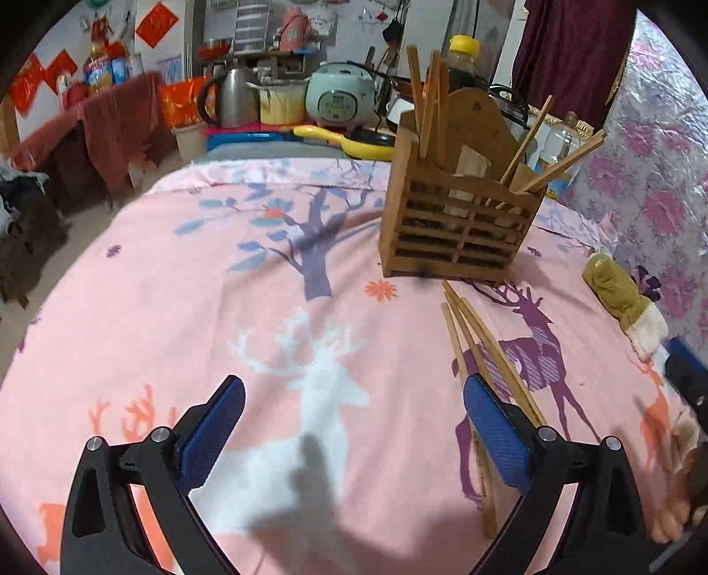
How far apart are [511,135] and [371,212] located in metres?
0.203

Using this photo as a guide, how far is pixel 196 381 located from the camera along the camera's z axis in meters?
0.162

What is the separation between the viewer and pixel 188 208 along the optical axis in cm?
31.7

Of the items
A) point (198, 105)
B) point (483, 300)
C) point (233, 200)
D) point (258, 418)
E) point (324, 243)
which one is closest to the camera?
point (258, 418)

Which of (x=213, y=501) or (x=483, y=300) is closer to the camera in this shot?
(x=213, y=501)

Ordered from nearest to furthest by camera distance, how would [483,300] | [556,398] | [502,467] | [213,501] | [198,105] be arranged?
[502,467] → [213,501] → [556,398] → [483,300] → [198,105]

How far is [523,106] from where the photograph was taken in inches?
24.18

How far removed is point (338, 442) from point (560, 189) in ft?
2.606

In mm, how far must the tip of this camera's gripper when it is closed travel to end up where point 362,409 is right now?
54

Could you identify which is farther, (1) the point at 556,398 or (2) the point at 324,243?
(2) the point at 324,243

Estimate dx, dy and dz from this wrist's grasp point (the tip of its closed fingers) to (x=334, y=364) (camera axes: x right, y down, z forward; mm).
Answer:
(-15, 11, 61)

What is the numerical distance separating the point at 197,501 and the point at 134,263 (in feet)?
0.843

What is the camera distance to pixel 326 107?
0.649 metres

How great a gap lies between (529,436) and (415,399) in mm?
119

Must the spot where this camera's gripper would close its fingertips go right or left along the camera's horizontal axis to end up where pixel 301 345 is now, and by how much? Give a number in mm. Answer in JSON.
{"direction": "left", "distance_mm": 40}

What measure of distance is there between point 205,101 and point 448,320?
0.953m

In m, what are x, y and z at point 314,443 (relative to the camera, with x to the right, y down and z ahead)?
(-0.025, 0.088, 0.150)

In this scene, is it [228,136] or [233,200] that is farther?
[228,136]

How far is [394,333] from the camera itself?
21.9 cm

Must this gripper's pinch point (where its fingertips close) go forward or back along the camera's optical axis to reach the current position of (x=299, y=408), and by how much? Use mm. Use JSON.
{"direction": "forward", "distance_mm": 34}

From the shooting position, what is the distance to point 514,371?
0.658 ft

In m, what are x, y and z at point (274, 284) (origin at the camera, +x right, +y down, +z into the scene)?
(-0.073, -0.015, 0.237)

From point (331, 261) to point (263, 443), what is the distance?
18.1 centimetres

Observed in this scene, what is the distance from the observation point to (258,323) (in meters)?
0.205

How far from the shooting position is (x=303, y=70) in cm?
139.8

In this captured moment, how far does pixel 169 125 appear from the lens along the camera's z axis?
1.224 meters

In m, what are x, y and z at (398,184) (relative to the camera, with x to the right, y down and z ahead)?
(0.038, -0.102, 0.219)
